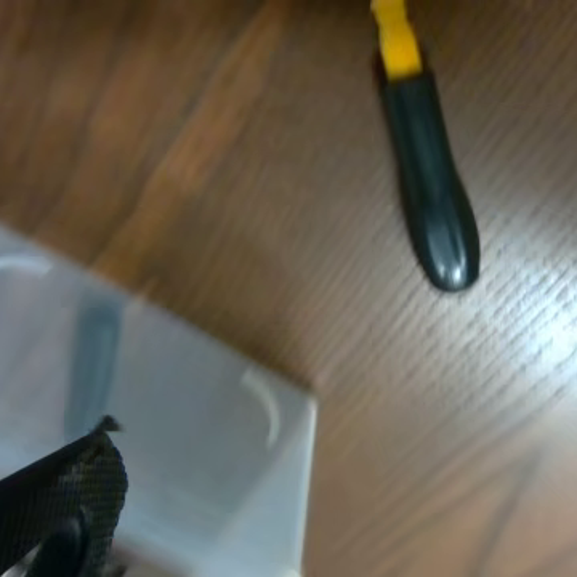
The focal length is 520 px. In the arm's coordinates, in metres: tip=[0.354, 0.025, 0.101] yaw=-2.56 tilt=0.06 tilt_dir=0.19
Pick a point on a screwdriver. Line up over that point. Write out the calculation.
Screwdriver: at (438, 207)
Spot straight below the gripper: (386, 259)
Error right in the picture ≈ 0.018 m
Error up in the picture ≈ 0.024 m
Picture right, in the arm's axes = (cos(yaw), sin(yaw)) = (cos(-2.56), sin(-2.56)) = (-0.836, -0.549)
Picture up, in the arm's axes = (-sin(yaw), cos(yaw)) = (0.549, -0.836)
Move = error right × picture right + error up × picture up = 0.018 × (-0.836, -0.549) + 0.024 × (0.549, -0.836) = (-0.002, -0.030) m
Goal = tip + move = (0.354, 0.025) + (-0.002, -0.030) = (0.352, -0.005) m
Distance to move = √((-0.002)² + (-0.030)²) = 0.030 m
Lined up already (within 0.02 m)? 0.030 ≥ 0.02, so no
